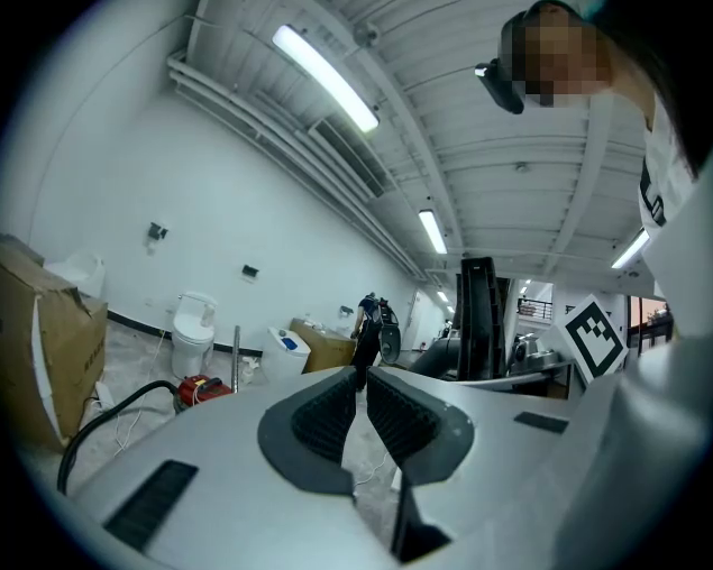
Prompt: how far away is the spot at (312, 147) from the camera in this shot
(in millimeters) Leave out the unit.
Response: 1599

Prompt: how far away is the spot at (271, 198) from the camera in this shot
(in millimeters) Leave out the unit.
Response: 1880

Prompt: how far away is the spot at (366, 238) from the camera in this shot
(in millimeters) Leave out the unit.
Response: 3251

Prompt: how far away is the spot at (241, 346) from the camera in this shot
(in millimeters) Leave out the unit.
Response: 1860

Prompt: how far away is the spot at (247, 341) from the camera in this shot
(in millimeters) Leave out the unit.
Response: 1908

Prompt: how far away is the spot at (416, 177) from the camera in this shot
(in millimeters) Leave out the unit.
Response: 1922

